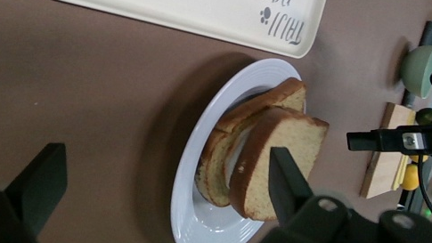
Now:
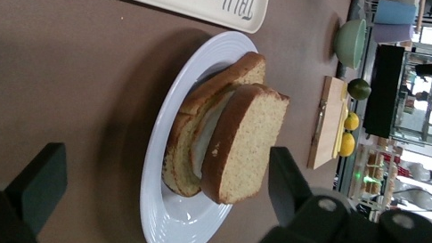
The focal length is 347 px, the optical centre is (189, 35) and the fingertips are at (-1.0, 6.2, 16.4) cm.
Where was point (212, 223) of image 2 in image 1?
[239, 237]
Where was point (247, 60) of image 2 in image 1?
[287, 85]
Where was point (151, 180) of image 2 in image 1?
[183, 187]
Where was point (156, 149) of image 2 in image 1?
[189, 160]
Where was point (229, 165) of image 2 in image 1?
[254, 182]
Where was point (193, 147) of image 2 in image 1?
[227, 162]
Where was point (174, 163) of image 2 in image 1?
[207, 174]
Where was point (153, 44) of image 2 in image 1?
[196, 65]
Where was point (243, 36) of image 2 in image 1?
[285, 63]
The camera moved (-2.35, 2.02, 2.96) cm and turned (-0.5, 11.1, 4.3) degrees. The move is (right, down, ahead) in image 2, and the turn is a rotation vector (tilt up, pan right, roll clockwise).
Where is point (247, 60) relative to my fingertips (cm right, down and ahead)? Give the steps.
Match in image 1: (287, 85)
Lens distortion: small
Corrected for the turn = (287, 85) rotated by (0.5, -11.1, -4.3) degrees = (221, 75)
Disparity in x = 221 − 247 = -26 px
Pixels from centre = 221 − 189 = 32 px
Depth = (focal length × move right − pixels from centre × move ahead) ÷ disparity = (347 × (-2.35) − 32 × 2.96) ÷ (-26) = (-815.45 − 94.72) ÷ (-26) = -910.17 ÷ (-26) = 35.0 cm
Right of the camera = (x − centre x) × depth ÷ focal length = (247 − 189) × 35.0 ÷ 347 = 5.9 cm
Down from the camera = (y − centre y) × depth ÷ focal length = (60 − 35) × 35.0 ÷ 347 = 2.5 cm
Offset = (right, down, depth) − fingertips = (5.9, 2.5, 35.0) − (-1.0, 6.2, 16.4) = (6.9, -3.7, 18.6) cm
If I closed now, would that point be between the fingertips? no
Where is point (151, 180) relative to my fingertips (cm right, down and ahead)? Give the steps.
Match in image 1: (183, 187)
Lens distortion: small
Corrected for the turn = (183, 187) rotated by (0.5, -11.1, -4.3) degrees = (127, 189)
Disparity in x = 127 − 151 = -24 px
Pixels from centre = 127 − 189 = -62 px
Depth = (focal length × move right − pixels from centre × move ahead) ÷ disparity = (347 × (-2.35) − (-62) × 2.96) ÷ (-24) = (-815.45 − (-183.52)) ÷ (-24) = -631.93 ÷ (-24) = 26.3 cm
Right of the camera = (x − centre x) × depth ÷ focal length = (151 − 189) × 26.3 ÷ 347 = -2.9 cm
Down from the camera = (y − centre y) × depth ÷ focal length = (180 − 35) × 26.3 ÷ 347 = 11.0 cm
Offset = (right, down, depth) − fingertips = (-2.9, 11.0, 26.3) − (-1.0, 6.2, 16.4) = (-1.9, 4.8, 9.9) cm
If I closed now, would that point be between the fingertips? no
